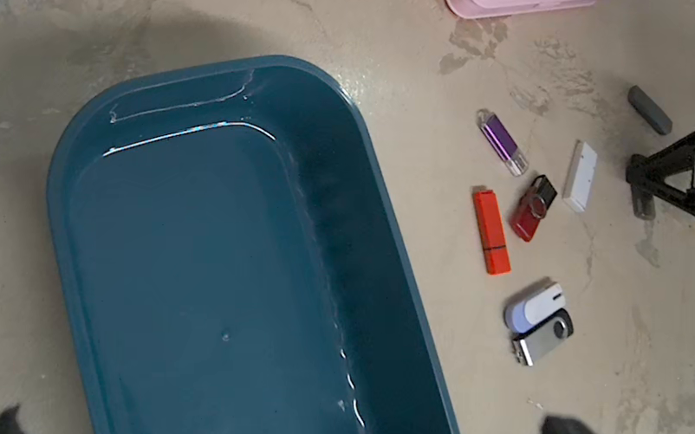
The real-world distance between the surface at (574, 152) and the surface at (89, 9) is approximately 39.4 cm.
Measured from the camera, the farther of the surface at (627, 158) and the surface at (321, 198) is the surface at (627, 158).
The photo places the surface at (574, 152) at a depth of 50.6 cm.
